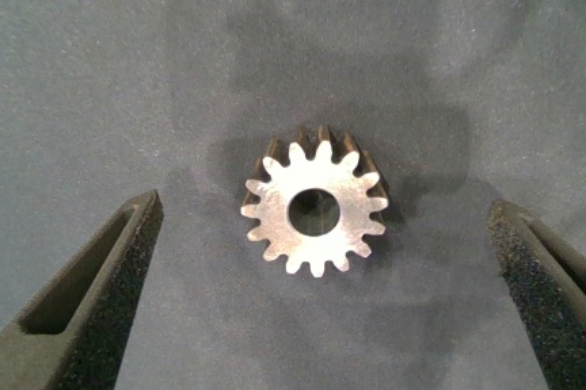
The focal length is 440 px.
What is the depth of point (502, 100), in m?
0.14
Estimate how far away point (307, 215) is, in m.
0.14
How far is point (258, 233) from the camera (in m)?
0.13
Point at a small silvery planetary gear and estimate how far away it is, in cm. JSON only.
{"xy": [316, 201], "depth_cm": 13.7}
